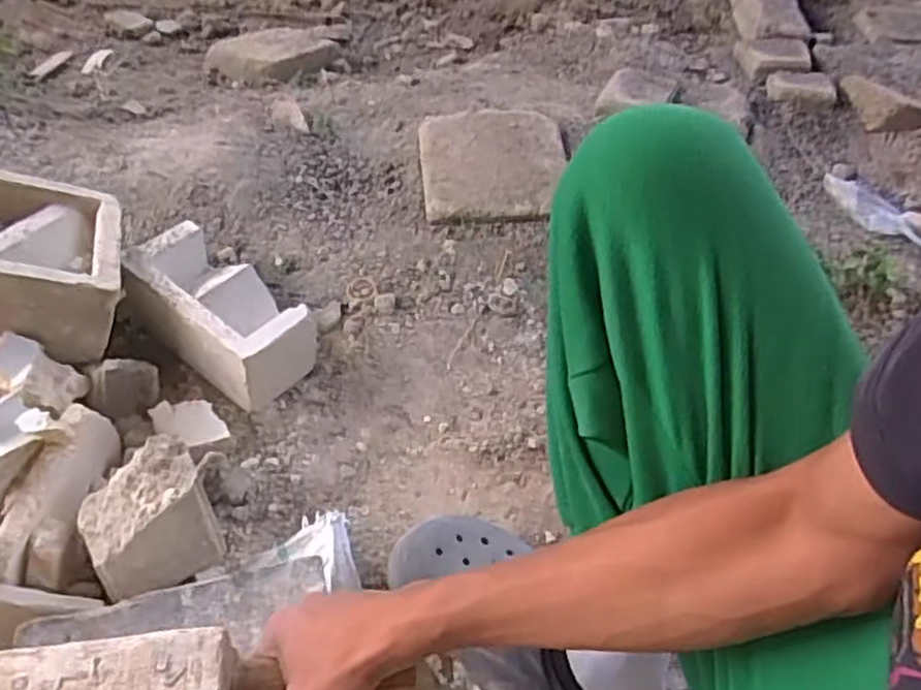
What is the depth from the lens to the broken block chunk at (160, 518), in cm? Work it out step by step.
Edges: (150, 436), (150, 591)
True size across the line of sight: about 14.2 cm
Apparent size = 591 - 436 = 155 px
Focal length: about 750 px
Depth = focal length * true size / apparent size = 750 * 14.2 / 155 = 68.7 cm
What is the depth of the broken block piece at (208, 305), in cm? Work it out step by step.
Edges: (135, 246), (298, 381)
True size across the line of sight: about 24.1 cm
Apparent size = sqrt((298 - 135)^2 + (381 - 246)^2) = 212 px
Depth = focal length * true size / apparent size = 750 * 24.1 / 212 = 85.3 cm
